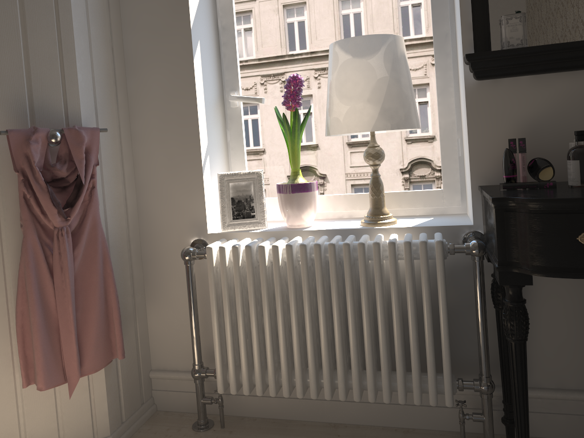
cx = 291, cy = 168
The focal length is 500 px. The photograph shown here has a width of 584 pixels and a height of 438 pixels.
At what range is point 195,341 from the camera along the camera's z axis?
1819 mm

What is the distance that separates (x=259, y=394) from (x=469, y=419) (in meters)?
0.68

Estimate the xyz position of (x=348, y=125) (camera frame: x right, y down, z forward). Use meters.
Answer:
(0.19, -0.14, 1.67)

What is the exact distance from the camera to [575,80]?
5.09 ft

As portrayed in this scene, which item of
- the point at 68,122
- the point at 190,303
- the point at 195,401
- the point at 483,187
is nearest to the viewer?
the point at 483,187

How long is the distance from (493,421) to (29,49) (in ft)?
6.16

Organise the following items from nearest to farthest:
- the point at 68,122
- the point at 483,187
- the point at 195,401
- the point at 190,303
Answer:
the point at 483,187
the point at 68,122
the point at 190,303
the point at 195,401

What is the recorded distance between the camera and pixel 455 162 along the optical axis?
1.89 metres

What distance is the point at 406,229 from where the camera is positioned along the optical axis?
1.71 m

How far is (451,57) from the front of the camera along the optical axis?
73.7 inches

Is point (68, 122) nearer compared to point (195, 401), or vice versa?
point (68, 122)

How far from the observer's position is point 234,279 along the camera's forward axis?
1708 millimetres

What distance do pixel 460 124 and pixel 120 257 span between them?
136cm

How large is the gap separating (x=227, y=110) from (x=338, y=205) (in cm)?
61

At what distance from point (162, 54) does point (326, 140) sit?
713 millimetres

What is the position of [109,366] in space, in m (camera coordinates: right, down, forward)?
(-0.63, 0.69, 1.74)

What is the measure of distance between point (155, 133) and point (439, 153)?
3.58 feet

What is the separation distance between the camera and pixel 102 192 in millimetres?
1779

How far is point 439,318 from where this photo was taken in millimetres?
1698

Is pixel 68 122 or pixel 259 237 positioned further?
pixel 259 237

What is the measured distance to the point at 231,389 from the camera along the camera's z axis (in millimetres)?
1732

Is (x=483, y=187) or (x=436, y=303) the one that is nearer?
(x=483, y=187)

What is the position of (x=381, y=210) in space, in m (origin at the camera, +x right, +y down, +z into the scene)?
(0.32, 0.15, 1.79)
